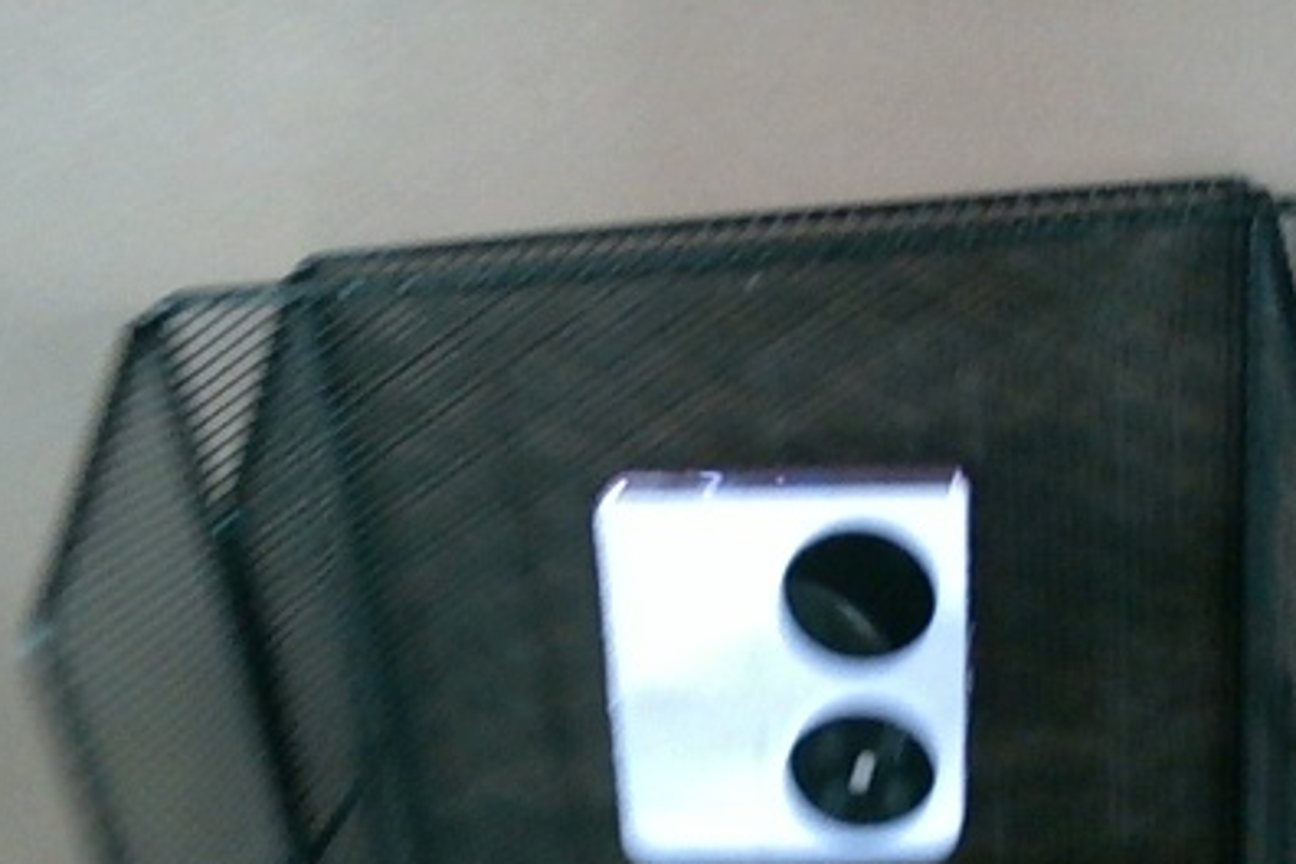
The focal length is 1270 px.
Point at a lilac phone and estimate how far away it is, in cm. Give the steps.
Position in the image: (777, 666)
Edges: (605, 674), (968, 669)
Size in pixels = sqrt((968 - 605)^2 + (674 - 669)^2) = 363 px
Real size: about 7.6 cm
Distance from the camera = focal length * real size / size in pixels = 1270 * 7.6 / 363 = 26.6 cm
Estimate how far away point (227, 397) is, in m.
0.274
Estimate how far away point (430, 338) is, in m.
0.322
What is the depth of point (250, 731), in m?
0.277
